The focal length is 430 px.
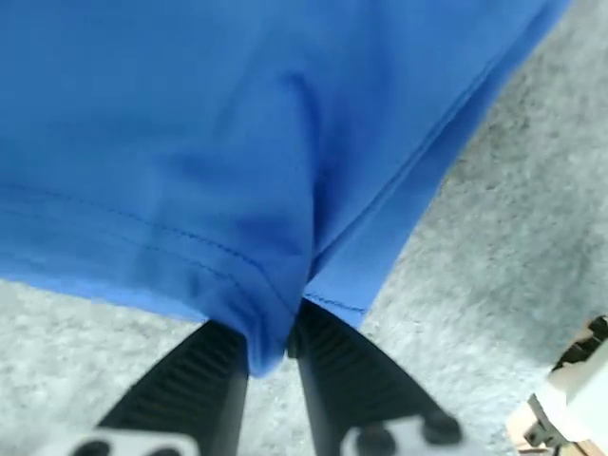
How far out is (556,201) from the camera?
0.542ft

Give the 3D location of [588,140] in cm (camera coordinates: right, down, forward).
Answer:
(10.3, -3.2, 15.5)

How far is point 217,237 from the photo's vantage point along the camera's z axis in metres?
0.121

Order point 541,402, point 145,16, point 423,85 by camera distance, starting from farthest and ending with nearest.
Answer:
point 541,402 → point 423,85 → point 145,16

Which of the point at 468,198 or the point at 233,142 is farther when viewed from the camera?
the point at 468,198

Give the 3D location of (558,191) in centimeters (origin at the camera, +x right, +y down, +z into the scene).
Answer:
(9.7, -1.4, 16.3)

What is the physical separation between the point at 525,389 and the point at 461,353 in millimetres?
53

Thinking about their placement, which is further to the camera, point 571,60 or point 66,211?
point 571,60

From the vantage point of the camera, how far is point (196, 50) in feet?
0.331

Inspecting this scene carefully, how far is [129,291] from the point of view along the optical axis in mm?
120

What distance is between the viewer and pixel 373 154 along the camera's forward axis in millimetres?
121

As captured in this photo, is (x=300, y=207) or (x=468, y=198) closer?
(x=300, y=207)

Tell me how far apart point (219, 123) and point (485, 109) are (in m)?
0.078

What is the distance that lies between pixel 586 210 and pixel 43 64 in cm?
18.9

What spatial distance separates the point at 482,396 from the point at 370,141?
0.507 feet

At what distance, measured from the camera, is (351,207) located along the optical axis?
0.410 ft

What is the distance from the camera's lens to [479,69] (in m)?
0.119

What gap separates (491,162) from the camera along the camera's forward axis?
147 mm

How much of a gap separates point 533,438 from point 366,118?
0.250 metres

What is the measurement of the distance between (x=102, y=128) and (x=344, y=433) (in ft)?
0.285

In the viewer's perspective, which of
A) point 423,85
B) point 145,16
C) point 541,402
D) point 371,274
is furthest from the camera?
point 541,402

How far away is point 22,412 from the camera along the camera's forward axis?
139 mm

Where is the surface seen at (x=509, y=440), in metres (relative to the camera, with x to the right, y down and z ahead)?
(0.120, 0.123, 0.250)
